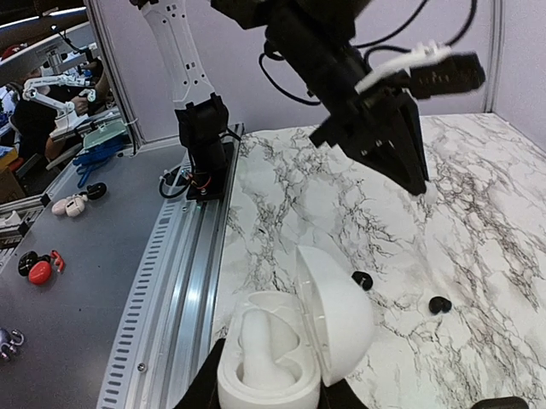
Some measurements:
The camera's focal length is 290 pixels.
For my depth test, please say which of pixel (x=284, y=109) and pixel (x=459, y=336) is the farther object.
As for pixel (x=284, y=109) and pixel (x=459, y=336), the farther away is pixel (x=284, y=109).

Is pixel (x=351, y=192) less than 600 mm away from where the picture was taken? Return a boolean.
True

Please determine whether pixel (x=270, y=25) is closer to the camera than pixel (x=132, y=140). Return a boolean.
True

Between pixel (x=438, y=368) and pixel (x=214, y=81), which is further from where the shot was taken?
Of pixel (x=214, y=81) and pixel (x=438, y=368), the one with the larger depth is pixel (x=214, y=81).

How far off is pixel (x=214, y=81) from pixel (x=459, y=336)? I need it in millimetres.
Measured in 3D, the distance from pixel (x=459, y=336) to pixel (x=214, y=81) is 712 mm.

how far is pixel (x=351, y=192) from pixel (x=438, y=368) in real life
I need it in millimetres.
distance from pixel (x=438, y=368) to pixel (x=351, y=192) is roughly 296 mm

